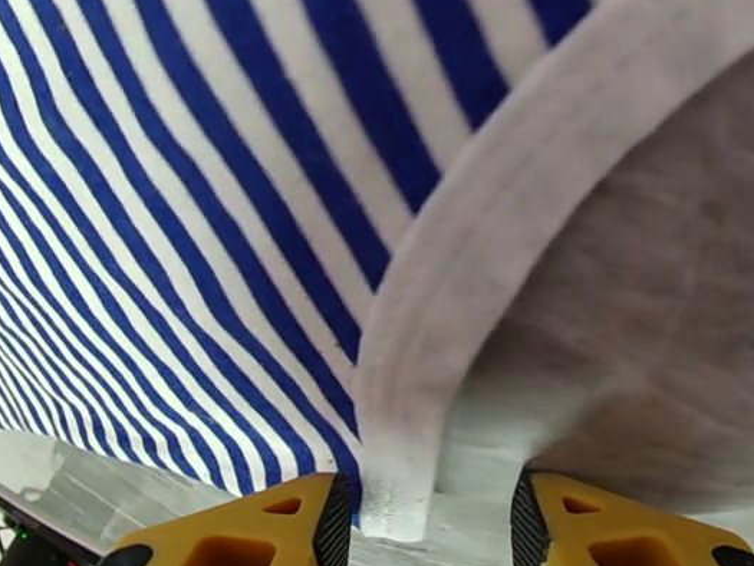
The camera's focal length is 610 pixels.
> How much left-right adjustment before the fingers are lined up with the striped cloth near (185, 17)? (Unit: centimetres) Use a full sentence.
The left/right gap between the gripper fingers and the striped cloth near (185, 17) measures 2.7 centimetres to the left.
